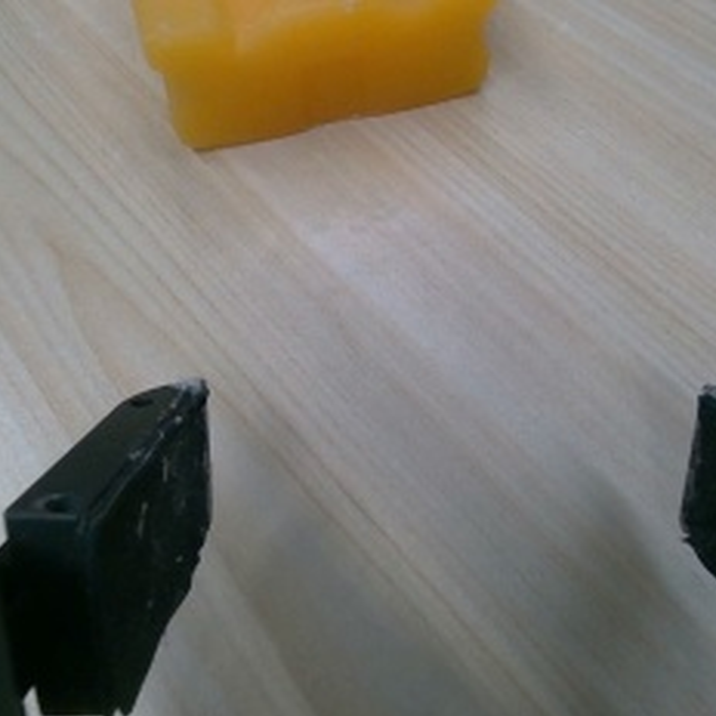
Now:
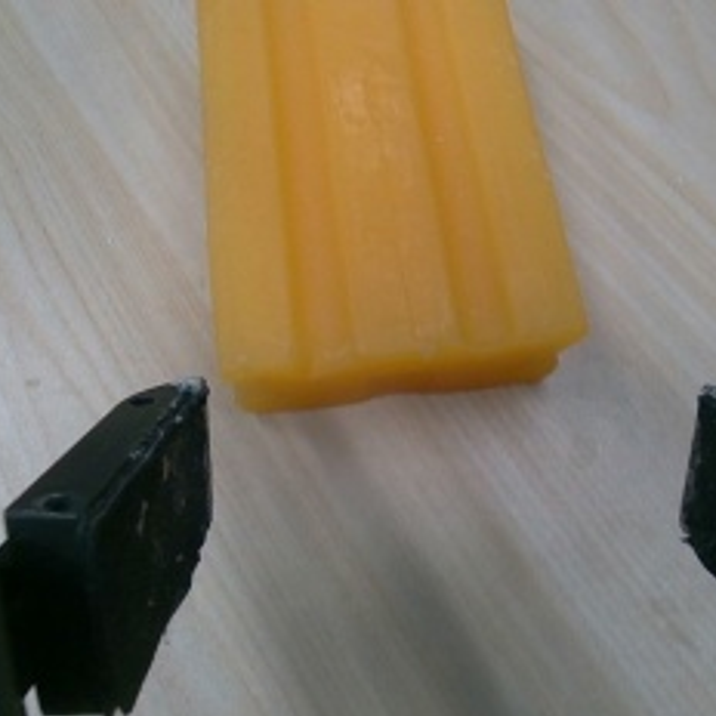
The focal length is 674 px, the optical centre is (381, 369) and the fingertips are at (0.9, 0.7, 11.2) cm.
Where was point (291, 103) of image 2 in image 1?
out of view
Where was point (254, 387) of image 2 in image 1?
[183, 81]
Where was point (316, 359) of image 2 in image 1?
[239, 31]
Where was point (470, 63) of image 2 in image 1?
out of view
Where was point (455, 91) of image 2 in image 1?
out of view
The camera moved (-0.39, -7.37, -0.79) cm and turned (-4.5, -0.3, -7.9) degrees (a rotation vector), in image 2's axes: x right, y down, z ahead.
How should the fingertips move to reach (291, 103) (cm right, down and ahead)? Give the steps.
Match in image 1: out of view, so can't triangulate
Depth ≈ 14.3 cm
Right of the camera = (x − centre x) × depth / focal length = (291 − 381) × 14.3 / 674 = -1.9 cm
Down from the camera = (y − centre y) × depth / focal length = (103 − 369) × 14.3 / 674 = -5.6 cm
Offset = (right, down, depth) − fingertips = (-1.9, -5.6, 14.3) − (0.9, 0.7, 11.2) = (-2.8, -6.3, 3.1) cm
Between the fingers? no
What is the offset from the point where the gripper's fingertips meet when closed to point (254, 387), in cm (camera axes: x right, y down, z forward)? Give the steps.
Match in image 1: (183, 81)
Lens distortion: small
Corrected for the turn = (183, 81) rotated by (4.5, 0.3, 7.9) degrees = (226, -9)
Parallax in y = -9 − 387 = -396 px
Pixels from centre = -9 − 369 = -378 px
Depth = (focal length × move down − pixels from centre × move ahead) / parallax = (674 × (-7.37) − (-378) × (-0.79)) / (-396) = (-4967.38 − 298.62) / (-396) = -5266 / (-396) = 13.3 cm
Right of the camera = (x − centre x) × depth / focal length = (254 − 381) × 13.3 / 674 = -2.5 cm
Down from the camera = (y − centre y) × depth / focal length = (387 − 369) × 13.3 / 674 = 0.4 cm
Offset = (right, down, depth) − fingertips = (-2.5, 0.4, 13.3) − (0.9, 0.7, 11.2) = (-3.4, -0.3, 2.1) cm
Between the fingers? no
